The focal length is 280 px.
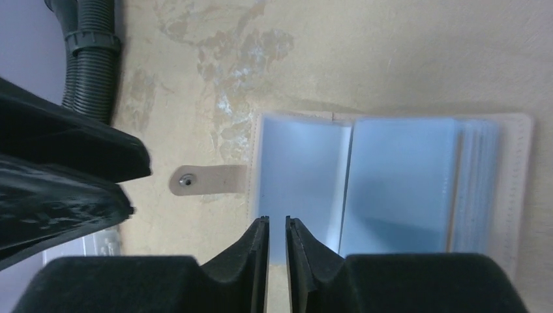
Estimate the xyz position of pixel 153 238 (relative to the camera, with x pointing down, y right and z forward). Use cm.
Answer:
(9.4, -15.5, 34.1)

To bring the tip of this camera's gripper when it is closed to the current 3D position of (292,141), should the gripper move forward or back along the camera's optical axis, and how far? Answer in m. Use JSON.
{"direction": "forward", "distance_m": 0.034}

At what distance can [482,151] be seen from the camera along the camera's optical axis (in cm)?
13.5

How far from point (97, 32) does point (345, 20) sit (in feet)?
1.204

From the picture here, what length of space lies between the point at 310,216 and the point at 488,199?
9.8 centimetres

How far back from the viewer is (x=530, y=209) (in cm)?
13.1

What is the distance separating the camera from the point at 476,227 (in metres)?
0.139

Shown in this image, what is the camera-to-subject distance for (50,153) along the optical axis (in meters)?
0.109

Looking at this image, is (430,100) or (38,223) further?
(430,100)

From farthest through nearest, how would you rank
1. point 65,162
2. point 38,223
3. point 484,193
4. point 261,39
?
point 261,39 > point 484,193 > point 65,162 > point 38,223

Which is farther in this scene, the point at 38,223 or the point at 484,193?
the point at 484,193

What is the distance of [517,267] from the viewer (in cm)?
13.3

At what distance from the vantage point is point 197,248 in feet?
0.936

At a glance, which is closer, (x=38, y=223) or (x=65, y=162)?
(x=38, y=223)

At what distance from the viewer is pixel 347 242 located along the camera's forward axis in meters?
0.172

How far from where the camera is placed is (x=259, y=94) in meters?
0.243

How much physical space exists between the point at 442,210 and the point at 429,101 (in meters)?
0.063

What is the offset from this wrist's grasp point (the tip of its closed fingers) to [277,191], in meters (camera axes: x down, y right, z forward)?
(-0.006, -0.001, 0.035)

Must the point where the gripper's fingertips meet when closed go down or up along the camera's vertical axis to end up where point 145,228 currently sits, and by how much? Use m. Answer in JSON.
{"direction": "down", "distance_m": 0.059}

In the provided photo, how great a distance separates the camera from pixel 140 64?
1.269 feet

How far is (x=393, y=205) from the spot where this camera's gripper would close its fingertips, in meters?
0.062

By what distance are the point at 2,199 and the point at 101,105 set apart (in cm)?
39.1

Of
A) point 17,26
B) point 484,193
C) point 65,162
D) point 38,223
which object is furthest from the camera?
point 17,26

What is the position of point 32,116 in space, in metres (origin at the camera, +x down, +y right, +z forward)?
(-0.016, -0.090, 0.101)

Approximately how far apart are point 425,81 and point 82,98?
0.446 m

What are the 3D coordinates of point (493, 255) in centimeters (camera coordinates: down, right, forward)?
(4.7, 10.5, 13.8)

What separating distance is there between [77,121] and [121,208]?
0.040m
